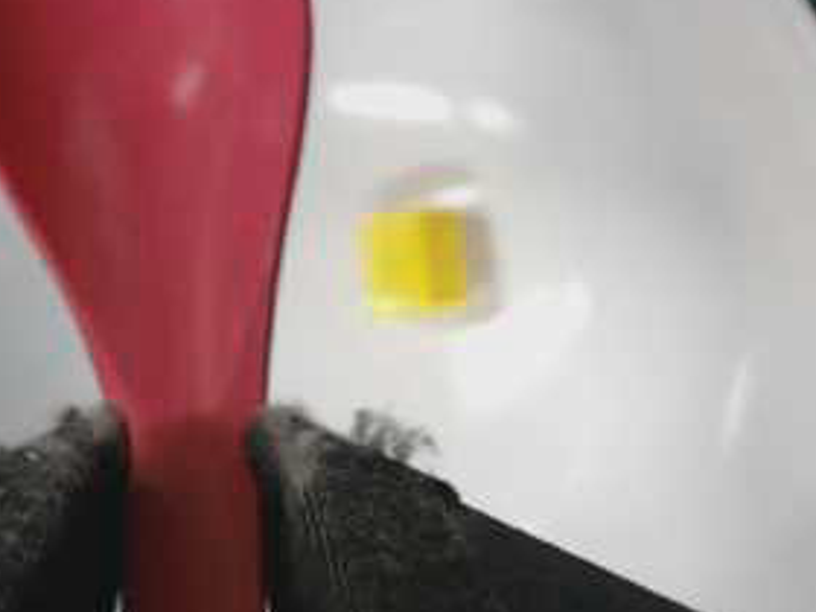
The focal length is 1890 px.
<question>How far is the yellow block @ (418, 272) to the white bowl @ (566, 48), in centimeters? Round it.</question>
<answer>4 centimeters.</answer>
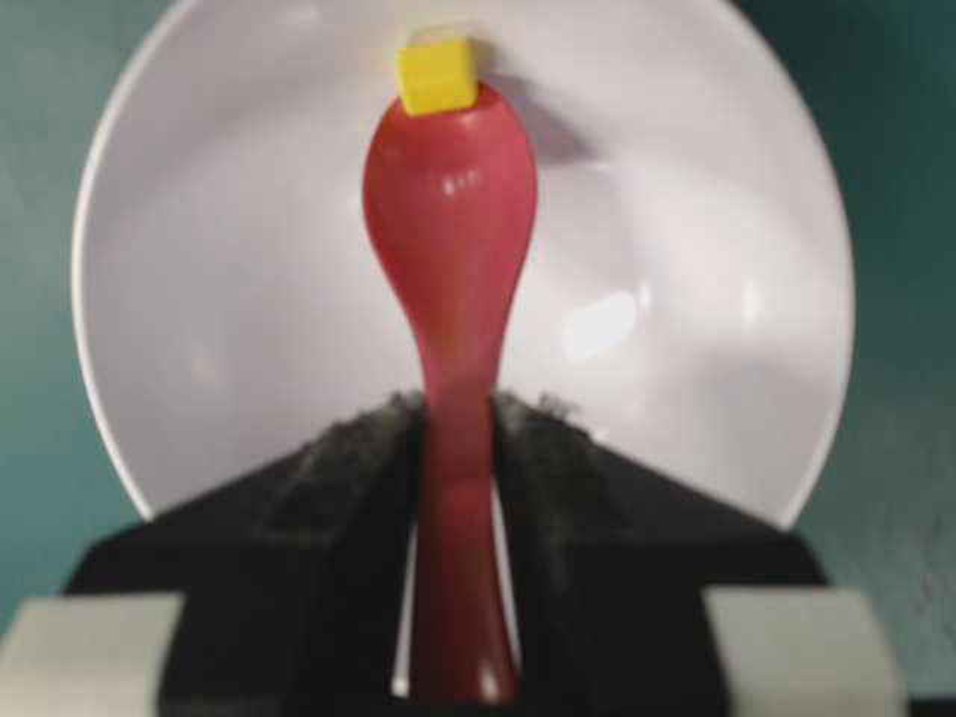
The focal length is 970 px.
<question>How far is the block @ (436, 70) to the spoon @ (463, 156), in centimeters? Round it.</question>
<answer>2 centimeters.</answer>
